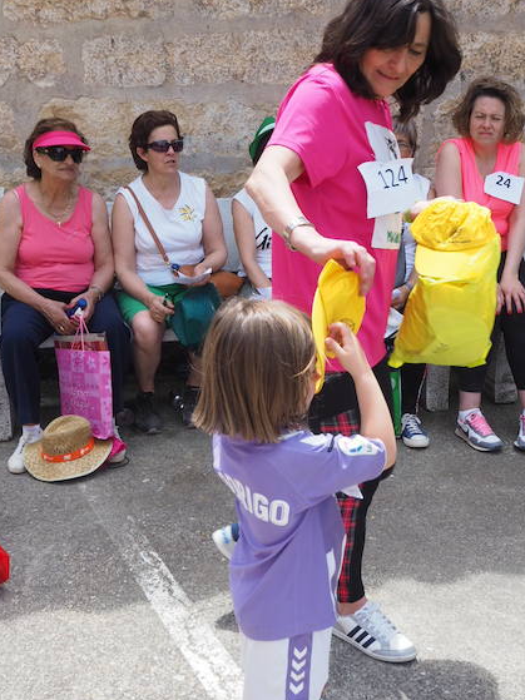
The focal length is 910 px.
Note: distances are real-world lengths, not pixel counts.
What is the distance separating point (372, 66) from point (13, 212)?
8.61ft

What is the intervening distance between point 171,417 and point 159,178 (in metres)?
1.22

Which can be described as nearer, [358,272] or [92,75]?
[358,272]

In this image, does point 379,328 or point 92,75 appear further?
point 92,75

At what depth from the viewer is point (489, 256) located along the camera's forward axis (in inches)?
141

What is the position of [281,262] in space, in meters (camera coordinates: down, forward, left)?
(-0.22, 2.31, -0.05)

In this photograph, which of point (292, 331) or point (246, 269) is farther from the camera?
point (246, 269)

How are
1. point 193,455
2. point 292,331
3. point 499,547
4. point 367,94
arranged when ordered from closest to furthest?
point 292,331 < point 367,94 < point 499,547 < point 193,455

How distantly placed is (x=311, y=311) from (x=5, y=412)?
252 cm

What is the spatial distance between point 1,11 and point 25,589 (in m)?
3.17

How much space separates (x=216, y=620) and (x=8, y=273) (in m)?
2.18

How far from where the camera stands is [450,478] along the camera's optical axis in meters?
4.05

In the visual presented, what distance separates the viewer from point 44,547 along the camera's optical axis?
11.1 ft

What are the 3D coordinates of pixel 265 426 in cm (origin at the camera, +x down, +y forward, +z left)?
(15, 180, 0)

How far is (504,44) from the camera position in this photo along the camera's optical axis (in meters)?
5.56

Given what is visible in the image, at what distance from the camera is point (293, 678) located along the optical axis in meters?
1.92

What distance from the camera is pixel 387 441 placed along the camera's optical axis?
1950mm

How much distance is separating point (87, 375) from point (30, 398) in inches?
11.3

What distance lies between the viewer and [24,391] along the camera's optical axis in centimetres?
417

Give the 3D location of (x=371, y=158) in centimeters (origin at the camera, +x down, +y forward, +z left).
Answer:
(-47, 228, -27)

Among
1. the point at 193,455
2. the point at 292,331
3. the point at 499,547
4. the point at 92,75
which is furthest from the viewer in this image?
the point at 92,75

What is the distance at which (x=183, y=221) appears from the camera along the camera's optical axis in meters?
4.67

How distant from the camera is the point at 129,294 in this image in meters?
4.58
